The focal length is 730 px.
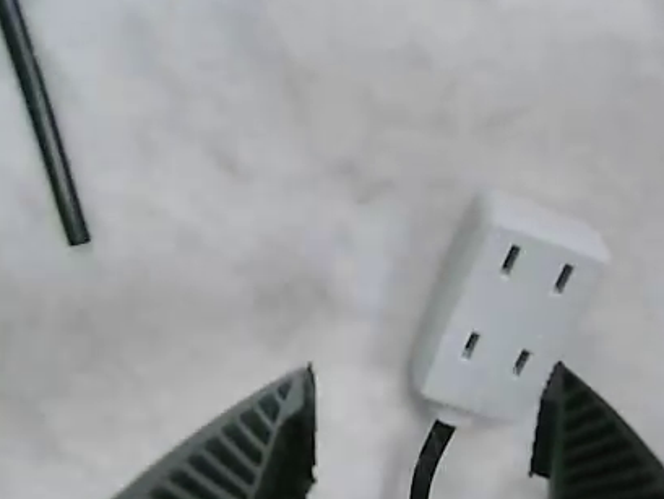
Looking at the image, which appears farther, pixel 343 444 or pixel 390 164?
pixel 343 444

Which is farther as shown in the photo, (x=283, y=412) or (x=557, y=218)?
(x=557, y=218)

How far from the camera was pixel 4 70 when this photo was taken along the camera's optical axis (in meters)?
0.166

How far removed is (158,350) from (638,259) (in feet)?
0.392

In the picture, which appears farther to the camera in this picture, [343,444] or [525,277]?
[343,444]

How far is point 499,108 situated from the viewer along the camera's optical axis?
161 millimetres

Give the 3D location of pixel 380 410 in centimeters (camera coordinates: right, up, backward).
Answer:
(1.3, -4.1, -18.8)

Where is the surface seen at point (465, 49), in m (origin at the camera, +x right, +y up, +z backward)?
(0.029, 0.043, -0.157)

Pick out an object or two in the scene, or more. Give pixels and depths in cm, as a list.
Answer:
- socket [504,308]: 15.4 cm

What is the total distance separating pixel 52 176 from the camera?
0.171 m

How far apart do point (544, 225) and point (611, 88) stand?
0.033 meters

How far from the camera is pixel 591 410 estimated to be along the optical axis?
0.360 feet

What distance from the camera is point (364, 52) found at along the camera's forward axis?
0.522 feet

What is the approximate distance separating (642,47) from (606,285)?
0.054 metres

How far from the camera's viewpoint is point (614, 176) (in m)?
0.164

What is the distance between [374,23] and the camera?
157 mm

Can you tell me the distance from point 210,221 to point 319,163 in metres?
0.030

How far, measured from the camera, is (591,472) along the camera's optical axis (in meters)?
0.097
